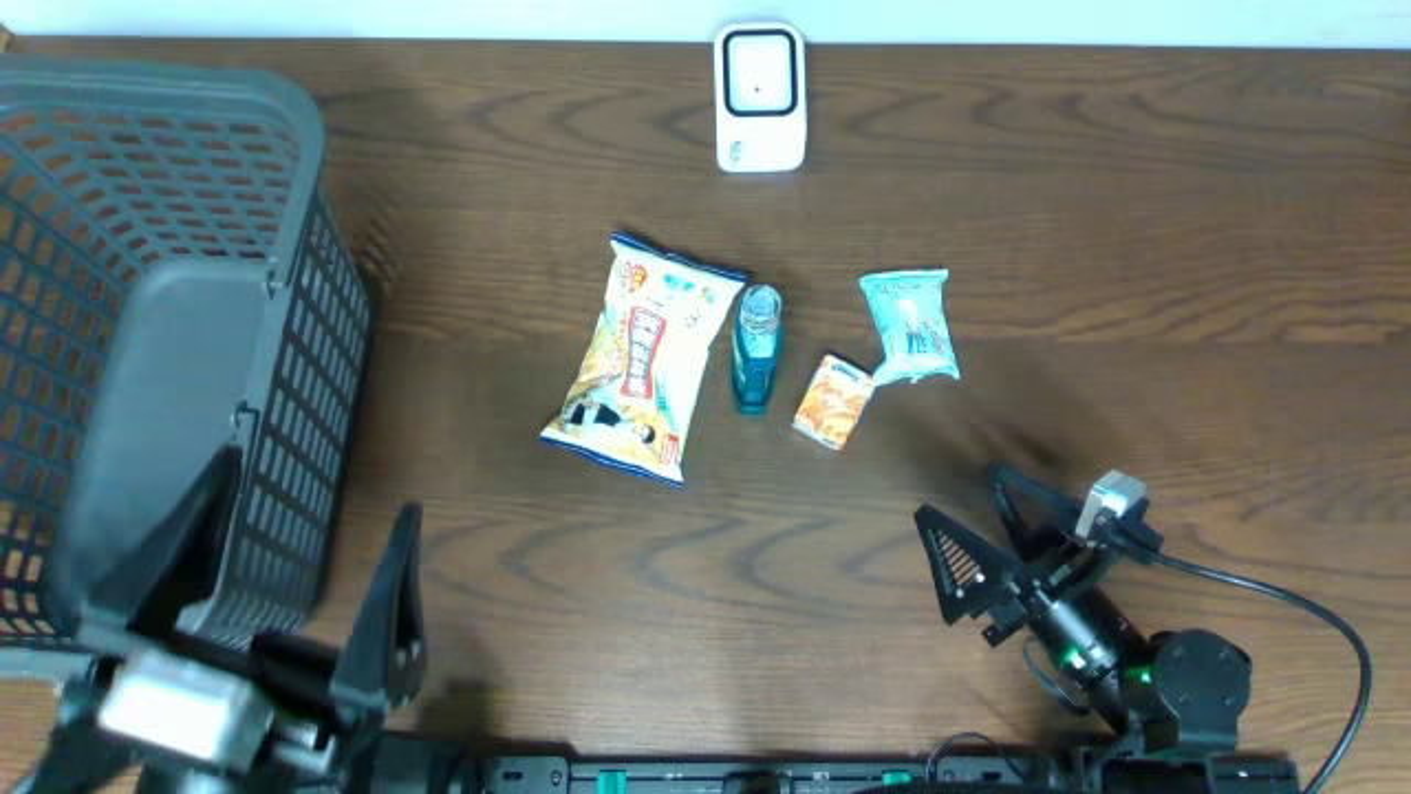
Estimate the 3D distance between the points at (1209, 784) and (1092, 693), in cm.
8.4
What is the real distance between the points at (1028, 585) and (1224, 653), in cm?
11.9
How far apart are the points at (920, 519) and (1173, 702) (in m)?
0.192
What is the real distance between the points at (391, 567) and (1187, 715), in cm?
45.6
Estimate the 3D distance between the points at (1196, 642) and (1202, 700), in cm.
3.3
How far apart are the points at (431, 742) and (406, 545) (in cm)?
36.0
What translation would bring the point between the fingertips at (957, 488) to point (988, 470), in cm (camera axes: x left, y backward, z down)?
-3.2, -3.3, -1.0
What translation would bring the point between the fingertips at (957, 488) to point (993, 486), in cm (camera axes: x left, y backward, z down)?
-3.5, -3.4, 0.1
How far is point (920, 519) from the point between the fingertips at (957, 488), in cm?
5.2
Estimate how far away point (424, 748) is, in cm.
70.1
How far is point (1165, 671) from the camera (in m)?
0.589
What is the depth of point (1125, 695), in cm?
63.1
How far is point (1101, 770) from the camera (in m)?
0.644
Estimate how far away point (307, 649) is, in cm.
42.8
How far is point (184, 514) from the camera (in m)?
0.395
